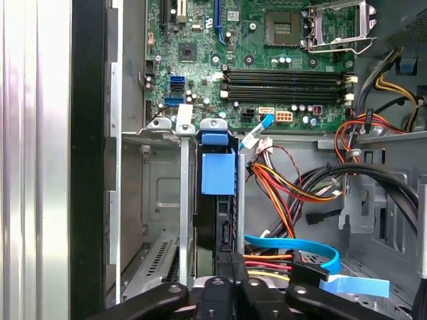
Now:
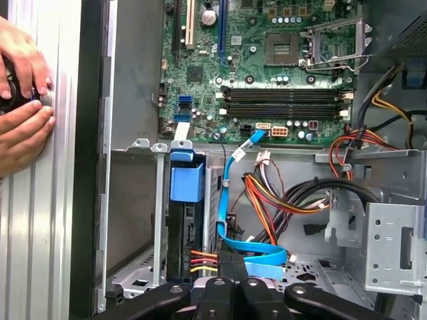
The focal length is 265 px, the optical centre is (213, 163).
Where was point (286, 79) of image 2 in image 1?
[289, 60]
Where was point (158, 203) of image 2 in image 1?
[185, 199]
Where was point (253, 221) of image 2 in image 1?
[254, 214]
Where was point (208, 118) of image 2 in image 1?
[205, 101]
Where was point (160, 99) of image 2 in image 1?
[148, 78]
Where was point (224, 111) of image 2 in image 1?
[226, 94]
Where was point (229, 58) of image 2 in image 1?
[228, 34]
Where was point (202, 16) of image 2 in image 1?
out of view
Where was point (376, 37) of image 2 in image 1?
[380, 19]
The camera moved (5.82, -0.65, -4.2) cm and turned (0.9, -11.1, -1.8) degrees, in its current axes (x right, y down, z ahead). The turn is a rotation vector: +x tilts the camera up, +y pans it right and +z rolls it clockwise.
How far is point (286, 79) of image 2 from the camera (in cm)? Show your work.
Same point in image 1: (289, 60)
Lens distortion: small
Corrected for the turn = (289, 60) rotated by (-0.9, 11.1, 1.8) degrees = (351, 60)
Shift in x = 351 − 286 = 65 px
Pixels from centre = 351 − 213 = 138 px
Depth = (focal length × move right − pixels from centre × move ahead) / shift = (265 × 5.82 − 138 × (-4.2)) / 65 = (1542.3 − (-579.6)) / 65 = 2121.9 / 65 = 32.6 cm
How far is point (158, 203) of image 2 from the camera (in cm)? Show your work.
Same point in image 1: (185, 199)
Lens distortion: small
Corrected for the turn = (185, 199) rotated by (-0.9, 11.1, 1.8) degrees = (235, 203)
Shift in x = 235 − 158 = 77 px
Pixels from centre = 235 − 213 = 22 px
Depth = (focal length × move right − pixels from centre × move ahead) / shift = (265 × 5.82 − 22 × (-4.2)) / 77 = (1542.3 − (-92.4)) / 77 = 1634.7 / 77 = 21.2 cm
